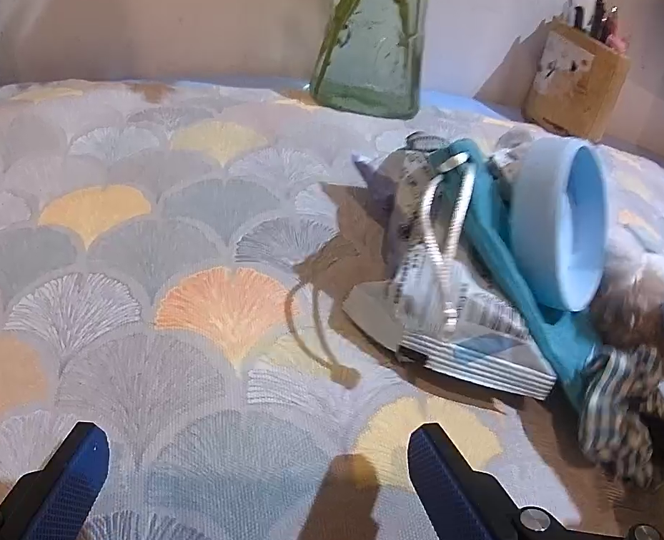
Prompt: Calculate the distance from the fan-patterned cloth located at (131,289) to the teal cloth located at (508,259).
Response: 14.1 cm

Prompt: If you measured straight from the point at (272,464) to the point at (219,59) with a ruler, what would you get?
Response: 34.5 cm

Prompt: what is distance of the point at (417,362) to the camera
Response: 16.3 cm

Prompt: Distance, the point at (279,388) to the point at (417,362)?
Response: 5.4 cm

